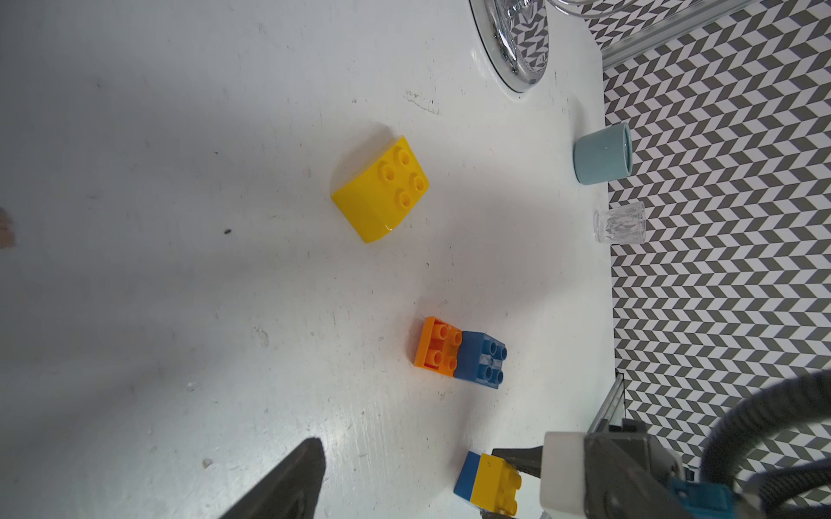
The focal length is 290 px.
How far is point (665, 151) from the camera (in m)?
0.628
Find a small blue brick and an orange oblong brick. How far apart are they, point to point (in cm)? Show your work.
Small blue brick: pixel (480, 357), depth ≈ 20.4 cm
Orange oblong brick: pixel (439, 343), depth ≈ 20.0 cm
Gap across the image ≈ 3.0 cm
Depth gap = 20.4 − 20.0 = 0.4 cm
Distance = √(gap across the image² + depth gap²) = √(3.0² + 0.4²) = 3.0 cm
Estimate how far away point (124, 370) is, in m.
0.102
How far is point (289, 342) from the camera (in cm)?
14.3
